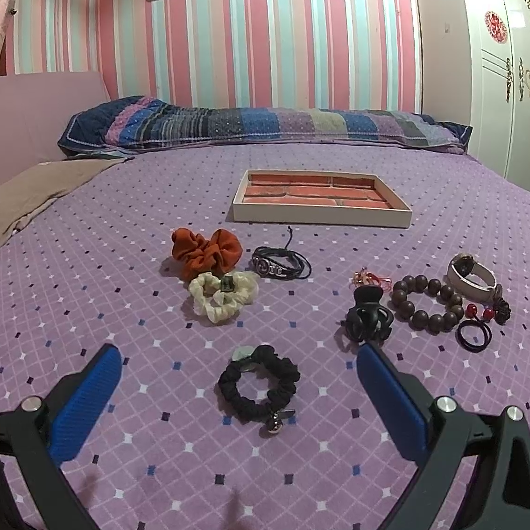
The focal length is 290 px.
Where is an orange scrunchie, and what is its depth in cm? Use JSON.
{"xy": [207, 252], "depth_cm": 33.0}
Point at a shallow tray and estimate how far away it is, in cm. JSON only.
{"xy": [321, 219], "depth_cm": 48.8}
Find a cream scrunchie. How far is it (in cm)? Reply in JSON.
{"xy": [221, 296], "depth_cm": 30.5}
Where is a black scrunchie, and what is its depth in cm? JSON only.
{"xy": [259, 388], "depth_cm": 23.0}
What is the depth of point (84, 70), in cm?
150.0
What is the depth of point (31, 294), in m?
0.337
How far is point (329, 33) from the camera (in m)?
1.409
